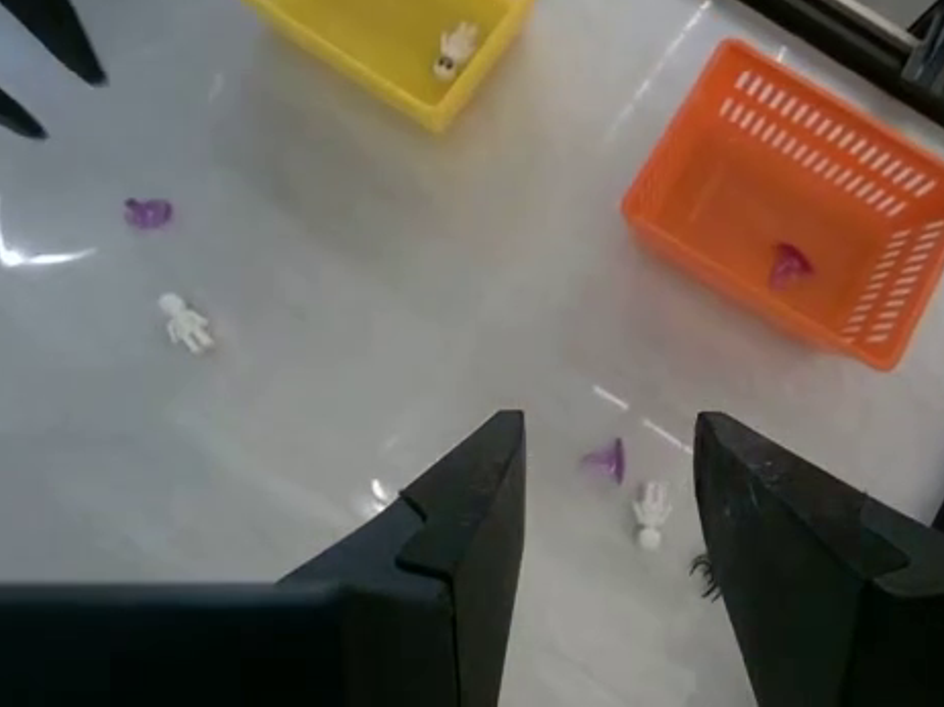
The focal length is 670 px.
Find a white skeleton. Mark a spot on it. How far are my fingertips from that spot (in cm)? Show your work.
Where the fingertips would meet: pixel (625, 450), depth ~ 10.9 cm
White skeleton: pixel (188, 327), depth ~ 34.1 cm
Forward = object depth - fingertip depth = 34.1 - 10.9 = 23.2 cm
Right of the fingertips ~ -20.3 cm
Down from the fingertips ~ -2.4 cm
Total distance = sqrt(forward**2 + right**2 + down**2) = sqrt(23.2**2 + (-20.3)**2 + (-2.4)**2) = 30.9 cm
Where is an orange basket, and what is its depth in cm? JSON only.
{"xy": [777, 174], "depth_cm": 38.1}
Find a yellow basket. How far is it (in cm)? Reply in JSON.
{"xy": [370, 21], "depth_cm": 37.6}
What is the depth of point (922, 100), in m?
0.393
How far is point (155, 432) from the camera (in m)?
0.339
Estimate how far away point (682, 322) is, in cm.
36.8
